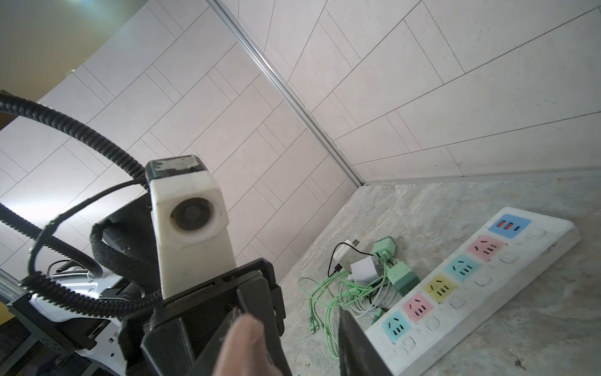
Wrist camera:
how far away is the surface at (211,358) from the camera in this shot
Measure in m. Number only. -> 0.066
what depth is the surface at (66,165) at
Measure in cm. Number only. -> 68.8
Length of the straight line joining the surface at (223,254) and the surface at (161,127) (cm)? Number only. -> 75.1
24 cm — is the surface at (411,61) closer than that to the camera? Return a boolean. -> false
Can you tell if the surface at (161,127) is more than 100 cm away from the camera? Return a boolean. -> false
